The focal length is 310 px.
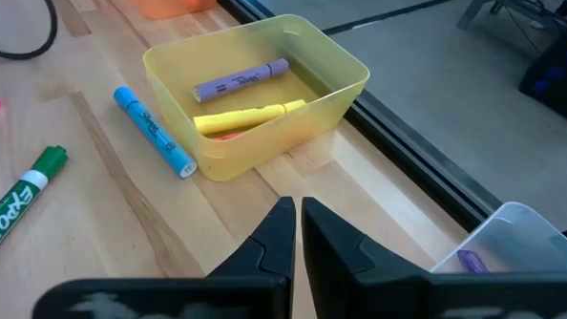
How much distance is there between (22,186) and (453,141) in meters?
1.808

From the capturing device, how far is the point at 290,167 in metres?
0.300

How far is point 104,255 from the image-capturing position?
0.220 meters

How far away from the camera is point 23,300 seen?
0.194m

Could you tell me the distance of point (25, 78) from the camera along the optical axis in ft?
1.007

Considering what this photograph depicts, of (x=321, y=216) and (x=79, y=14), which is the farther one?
(x=79, y=14)

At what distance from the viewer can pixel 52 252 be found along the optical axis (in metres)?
0.215

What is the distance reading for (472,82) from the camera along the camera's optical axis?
2039 millimetres

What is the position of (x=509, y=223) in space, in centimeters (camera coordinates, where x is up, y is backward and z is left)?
(-4.9, -24.0, -17.2)

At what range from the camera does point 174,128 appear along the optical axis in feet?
0.926

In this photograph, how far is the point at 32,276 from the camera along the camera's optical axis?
0.203 m

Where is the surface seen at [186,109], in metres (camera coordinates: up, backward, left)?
(0.053, -0.324, 0.102)

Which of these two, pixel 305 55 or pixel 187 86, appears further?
pixel 305 55

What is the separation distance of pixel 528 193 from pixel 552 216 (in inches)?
5.15

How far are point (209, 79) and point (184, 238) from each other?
175 mm

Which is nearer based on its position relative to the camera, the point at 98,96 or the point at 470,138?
the point at 98,96

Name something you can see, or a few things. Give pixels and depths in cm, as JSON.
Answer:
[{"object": "yellow bin", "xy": [338, 61], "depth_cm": 33.1}, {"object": "light blue marker", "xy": [154, 130], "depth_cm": 27.7}, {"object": "purple marker", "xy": [240, 81], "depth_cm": 34.2}, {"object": "yellow marker", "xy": [249, 116], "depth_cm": 31.0}]

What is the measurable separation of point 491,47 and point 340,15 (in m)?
1.185
